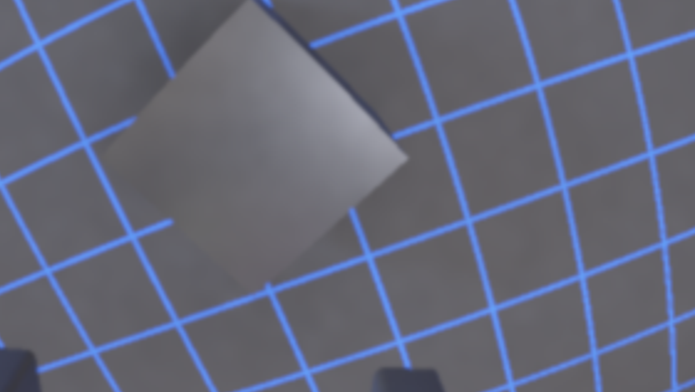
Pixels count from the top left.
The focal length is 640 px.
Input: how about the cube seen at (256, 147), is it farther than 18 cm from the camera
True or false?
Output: False
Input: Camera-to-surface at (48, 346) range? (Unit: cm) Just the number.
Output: 19.7
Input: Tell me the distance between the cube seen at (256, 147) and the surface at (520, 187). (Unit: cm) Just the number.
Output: 9.3
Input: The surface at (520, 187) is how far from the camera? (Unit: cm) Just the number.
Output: 19.3
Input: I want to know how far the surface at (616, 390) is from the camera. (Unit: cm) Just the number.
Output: 22.0
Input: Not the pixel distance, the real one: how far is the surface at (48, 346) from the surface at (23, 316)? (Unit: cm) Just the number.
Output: 1.4
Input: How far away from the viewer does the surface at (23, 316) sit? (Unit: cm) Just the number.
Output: 19.3
